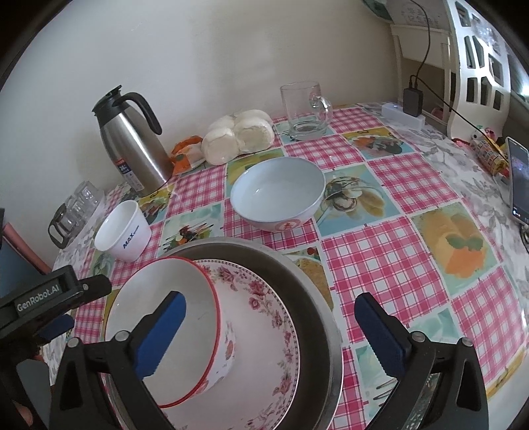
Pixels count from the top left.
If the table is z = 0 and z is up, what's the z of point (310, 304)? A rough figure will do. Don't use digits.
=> Sixty millimetres.
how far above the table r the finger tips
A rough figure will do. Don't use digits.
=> Eighty millimetres.
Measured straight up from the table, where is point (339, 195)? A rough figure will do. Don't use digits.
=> Zero millimetres.
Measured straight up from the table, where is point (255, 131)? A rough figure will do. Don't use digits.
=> Forty-nine millimetres.
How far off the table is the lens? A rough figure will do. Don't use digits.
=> Two hundred two millimetres.
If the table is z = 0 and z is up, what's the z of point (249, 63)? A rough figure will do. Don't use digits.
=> One hundred seventy-four millimetres.
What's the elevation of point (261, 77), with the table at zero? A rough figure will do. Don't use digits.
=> One hundred twenty millimetres.
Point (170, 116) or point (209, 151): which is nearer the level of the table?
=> Point (209, 151).
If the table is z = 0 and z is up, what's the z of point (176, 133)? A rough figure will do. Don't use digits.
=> Fifty millimetres.
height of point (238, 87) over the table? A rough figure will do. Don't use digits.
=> One hundred nine millimetres.
